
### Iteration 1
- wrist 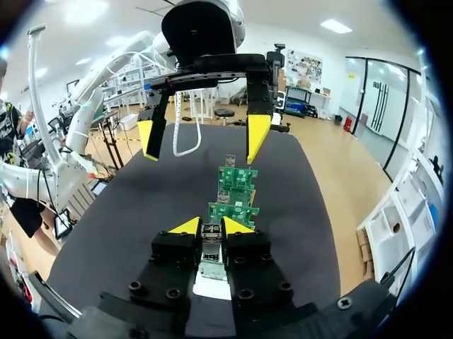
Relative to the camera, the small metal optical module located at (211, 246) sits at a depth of 0.115m.

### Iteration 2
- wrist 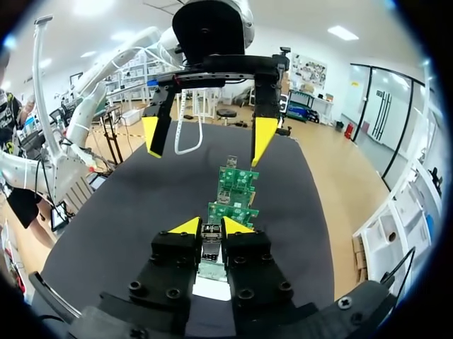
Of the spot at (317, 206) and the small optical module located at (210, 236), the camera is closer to the small optical module located at (210, 236).
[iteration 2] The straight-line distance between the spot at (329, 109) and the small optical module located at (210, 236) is 5.158m.
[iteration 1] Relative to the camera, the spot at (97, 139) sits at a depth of 2.506m.
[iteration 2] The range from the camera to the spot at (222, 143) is 0.611m.
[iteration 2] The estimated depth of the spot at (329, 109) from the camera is 3.435m.
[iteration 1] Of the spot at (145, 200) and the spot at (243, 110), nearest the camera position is the spot at (145, 200).
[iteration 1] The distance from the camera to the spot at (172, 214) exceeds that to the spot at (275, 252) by 0.082m.
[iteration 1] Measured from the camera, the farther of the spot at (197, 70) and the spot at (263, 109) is the spot at (197, 70).
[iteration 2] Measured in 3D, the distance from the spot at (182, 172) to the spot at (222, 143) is 0.233m.
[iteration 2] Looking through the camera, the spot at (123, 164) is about 0.463m away.
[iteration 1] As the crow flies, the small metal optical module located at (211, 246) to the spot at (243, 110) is 3.676m.
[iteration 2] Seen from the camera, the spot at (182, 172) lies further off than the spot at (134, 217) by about 0.146m.
